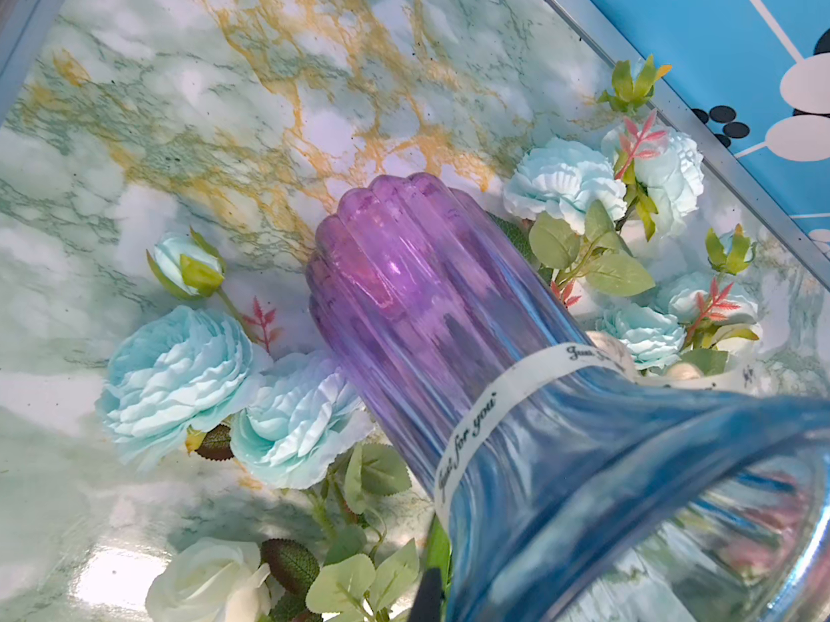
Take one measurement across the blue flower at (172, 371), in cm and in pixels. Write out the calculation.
True size ≈ 5.7 cm
Opposite edges: (144, 325), (209, 430)
Size in the image = √((209 - 144)² + (430 - 325)²) = 123 px
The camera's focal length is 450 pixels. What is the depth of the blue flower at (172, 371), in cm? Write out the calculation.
Distance from the camera = focal length · true size / size in the image = 450 · 5.7 / 123 = 20.9 cm
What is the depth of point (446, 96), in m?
0.28
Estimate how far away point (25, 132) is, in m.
0.20
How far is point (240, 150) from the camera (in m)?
0.23
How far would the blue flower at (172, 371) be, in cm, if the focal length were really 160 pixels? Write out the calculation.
Distance from the camera = focal length · true size / size in the image = 160 · 5.7 / 123 = 7.4 cm
